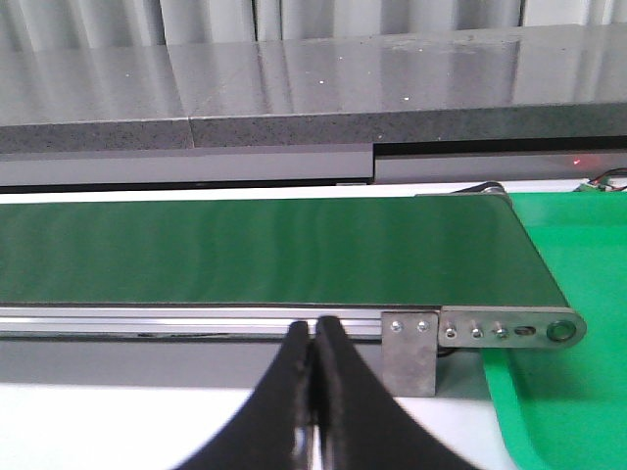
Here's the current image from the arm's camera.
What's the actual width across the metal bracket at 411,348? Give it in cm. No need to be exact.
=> 3 centimeters
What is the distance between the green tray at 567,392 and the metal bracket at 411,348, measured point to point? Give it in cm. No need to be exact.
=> 11 centimeters
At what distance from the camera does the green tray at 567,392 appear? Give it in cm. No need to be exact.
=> 31 centimeters
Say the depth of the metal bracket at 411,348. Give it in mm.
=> 299 millimeters
